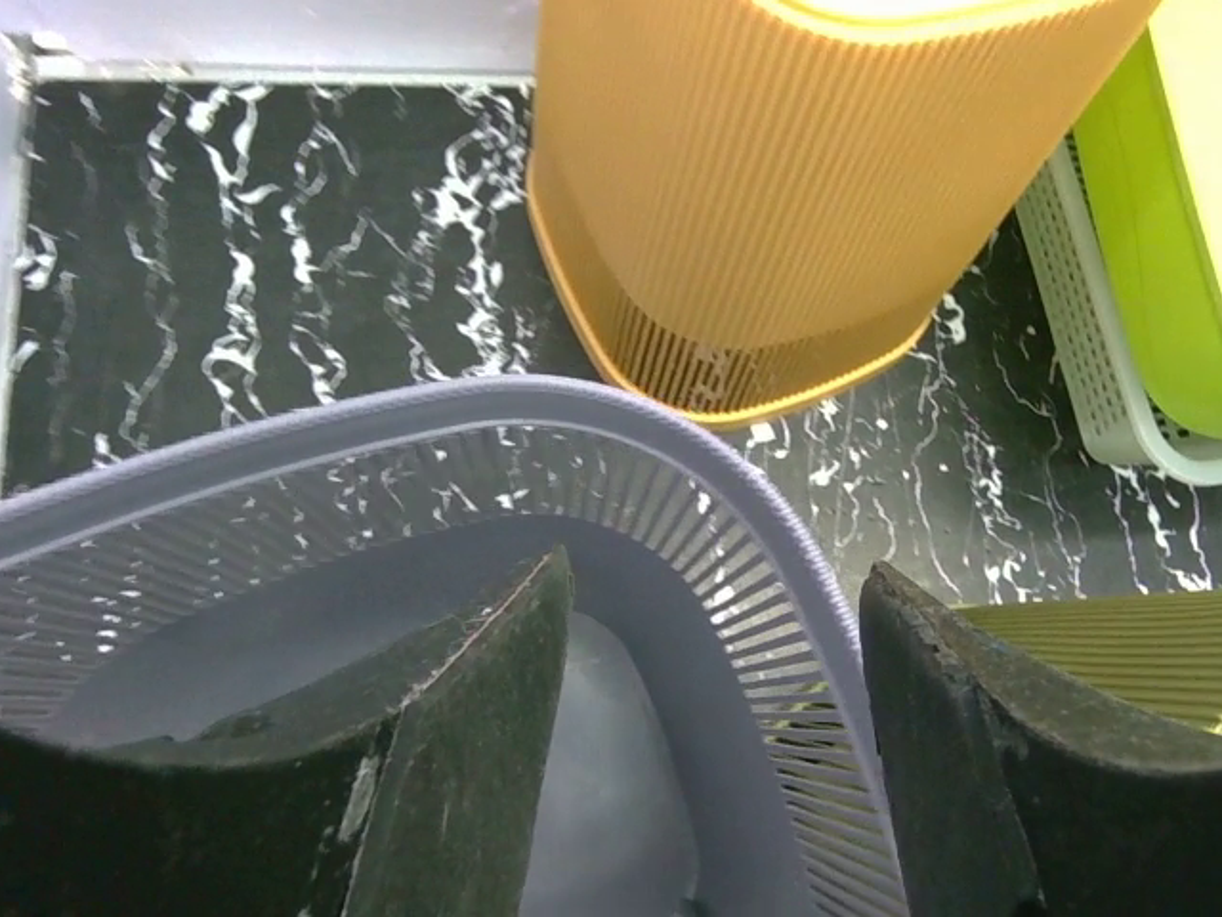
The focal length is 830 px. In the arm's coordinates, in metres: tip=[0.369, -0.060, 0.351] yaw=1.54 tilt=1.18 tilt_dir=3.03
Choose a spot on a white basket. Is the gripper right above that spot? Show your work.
White basket: at (1133, 438)
Where the gripper would land: (603, 668)
Gap right in the image: about 0.290 m
Gap up in the image: about 0.128 m
Image right, in the arm's axes = (cos(yaw), sin(yaw)) = (cos(1.54), sin(1.54)) = (0.031, 1.000)
Image up, in the arm's axes = (-sin(yaw), cos(yaw)) = (-1.000, 0.031)
Move = gap right * image right + gap up * image up = 0.290 * (0.031, 1.000) + 0.128 * (-1.000, 0.031) = (-0.119, 0.294) m
Goal = tip + move = (0.369, -0.060) + (-0.119, 0.294) = (0.250, 0.234) m
Distance to move = sqrt((-0.119)^2 + 0.294^2) = 0.317 m
Lined up (within 0.02 m)? 0.317 >= 0.02, so no
